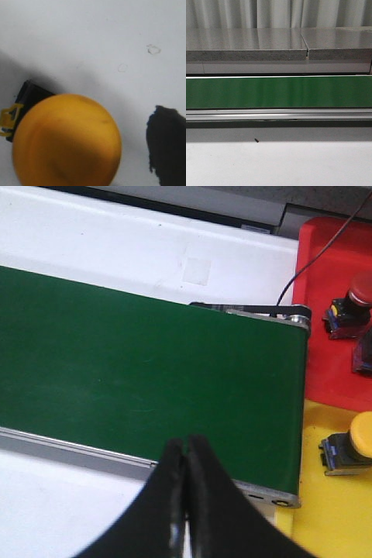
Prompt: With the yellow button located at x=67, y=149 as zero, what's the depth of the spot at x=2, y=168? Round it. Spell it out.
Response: seven centimetres

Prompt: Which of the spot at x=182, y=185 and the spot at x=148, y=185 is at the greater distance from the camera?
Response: the spot at x=148, y=185

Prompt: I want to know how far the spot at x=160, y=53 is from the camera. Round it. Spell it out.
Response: nineteen centimetres

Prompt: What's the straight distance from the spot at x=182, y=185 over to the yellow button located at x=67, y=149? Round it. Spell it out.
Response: four centimetres

